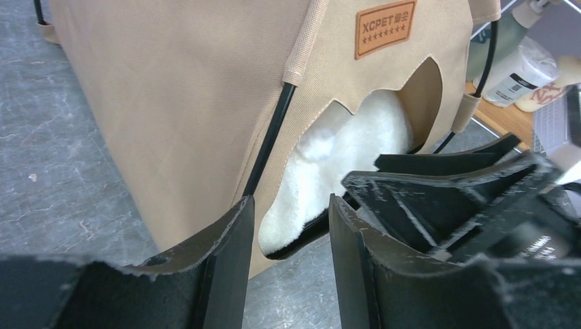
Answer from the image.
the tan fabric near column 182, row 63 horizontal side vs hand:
Left
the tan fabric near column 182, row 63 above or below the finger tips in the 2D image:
Above
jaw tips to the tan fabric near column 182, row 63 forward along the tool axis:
4.1 in
